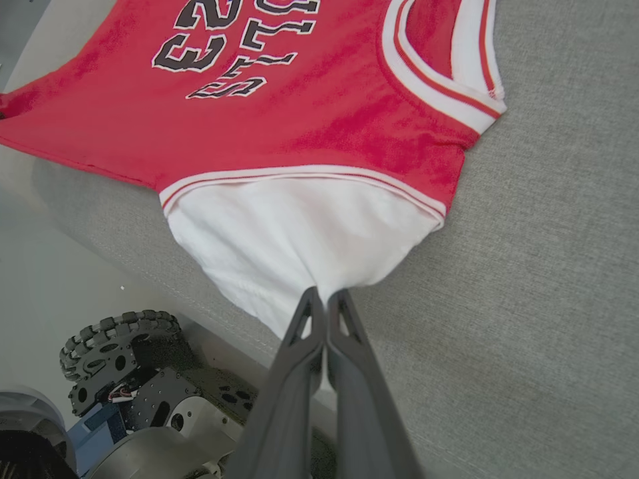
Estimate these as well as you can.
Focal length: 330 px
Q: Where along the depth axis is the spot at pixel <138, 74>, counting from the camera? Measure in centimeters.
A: 29.3 cm
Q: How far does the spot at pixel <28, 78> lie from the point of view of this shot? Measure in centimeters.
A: 39.6 cm
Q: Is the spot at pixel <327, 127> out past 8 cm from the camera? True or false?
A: True
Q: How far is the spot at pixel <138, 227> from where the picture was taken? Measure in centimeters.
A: 26.9 cm
